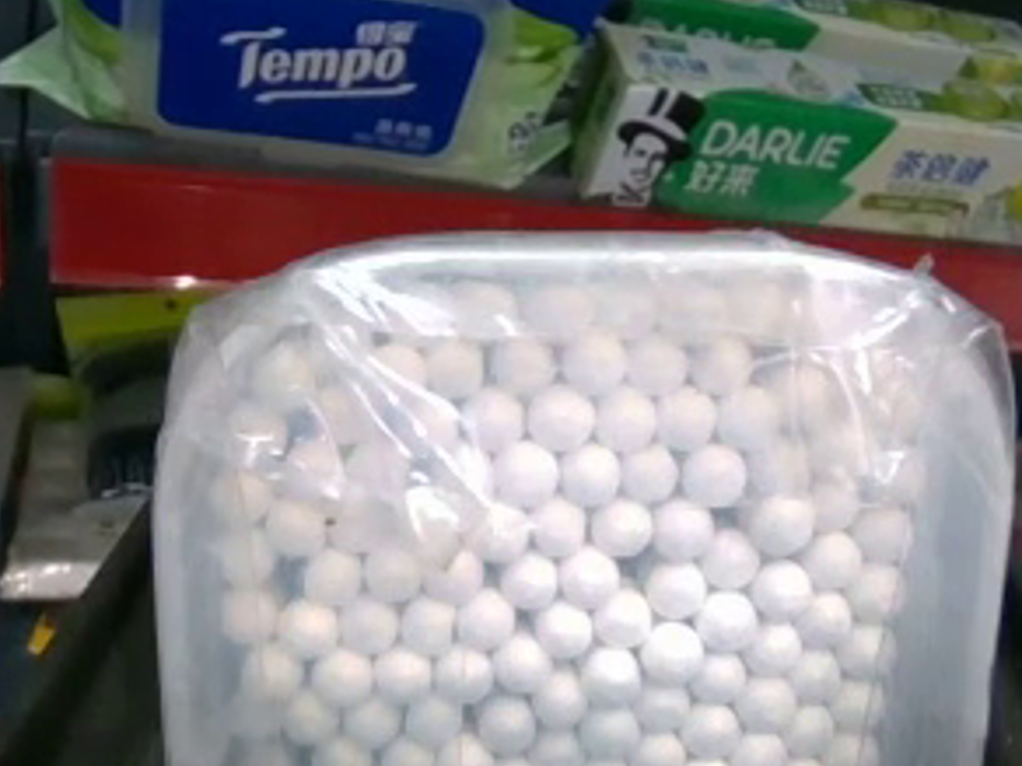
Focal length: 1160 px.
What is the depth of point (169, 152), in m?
0.383
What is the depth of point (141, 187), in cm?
38.4
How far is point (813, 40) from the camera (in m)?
0.448
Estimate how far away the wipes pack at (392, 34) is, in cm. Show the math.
Physical size ≈ 16.1 cm
Edge pixels: (64, 34), (586, 34)
Size in pixels = 586 − 64 = 522 px
Depth = focal length × physical size ÷ size in pixels = 1160 × 16.1 ÷ 522 = 35.8 cm
